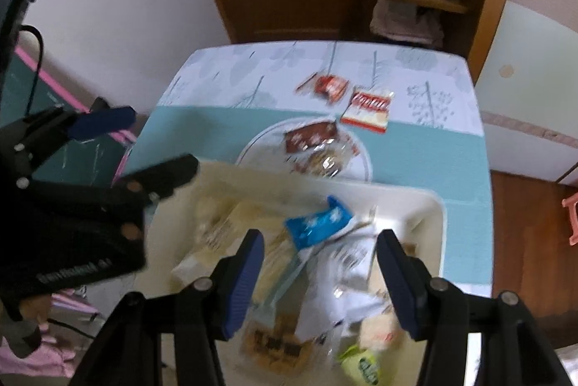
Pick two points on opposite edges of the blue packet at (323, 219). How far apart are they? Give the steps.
Actual span: about 7.0 cm
Edge pixels: (291, 238), (347, 207)
Apparent span = sqrt((347 - 291)^2 + (238 - 207)^2) = 64 px
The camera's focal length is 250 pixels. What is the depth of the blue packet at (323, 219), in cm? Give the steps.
Depth = focal length * actual span / apparent span = 250 * 7.0 / 64 = 27.3 cm
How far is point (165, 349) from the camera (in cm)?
20.8
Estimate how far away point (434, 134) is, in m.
0.363
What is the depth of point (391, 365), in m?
0.215
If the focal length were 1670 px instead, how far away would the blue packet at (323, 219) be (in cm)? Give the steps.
Depth = focal length * actual span / apparent span = 1670 * 7.0 / 64 = 182.7 cm
